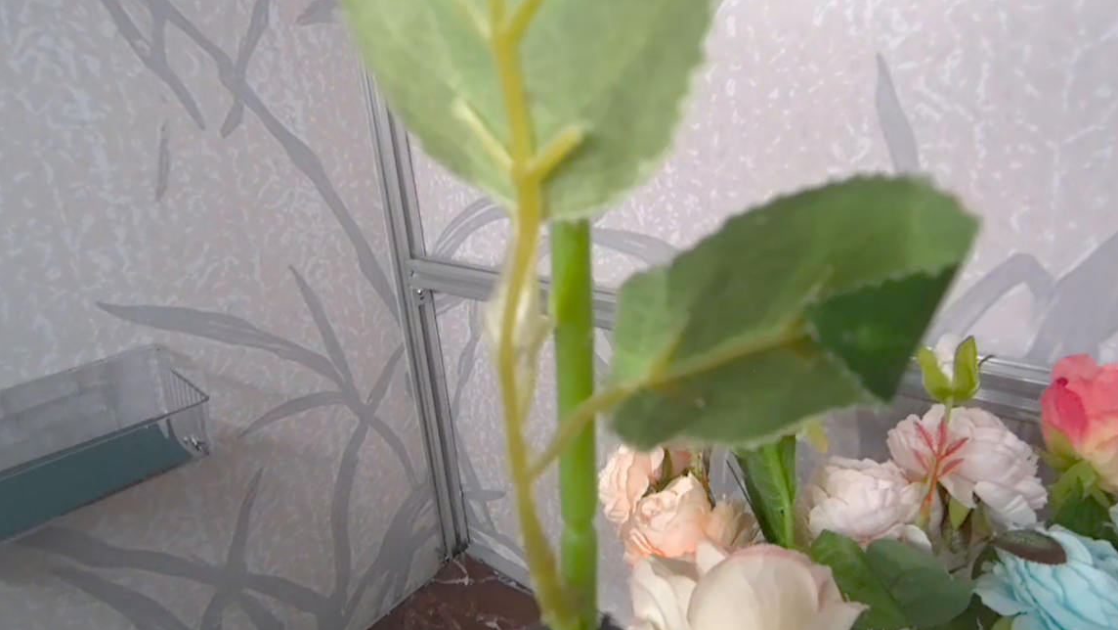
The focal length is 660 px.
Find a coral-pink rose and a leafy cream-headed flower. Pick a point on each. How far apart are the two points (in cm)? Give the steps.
Coral-pink rose: pixel (1110, 412), depth ≈ 33.6 cm
Leafy cream-headed flower: pixel (954, 449), depth ≈ 32.5 cm
Offset across the image ≈ 8.8 cm
Depth offset = 33.6 - 32.5 = 1.1 cm
Total distance = √(offset across the image² + depth offset²) = √(8.8² + 1.1²) = 8.9 cm
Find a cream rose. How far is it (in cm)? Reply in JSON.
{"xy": [745, 620], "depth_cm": 21.3}
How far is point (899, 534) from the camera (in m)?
0.320
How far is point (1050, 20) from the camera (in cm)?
40.9
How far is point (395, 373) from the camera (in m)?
0.887
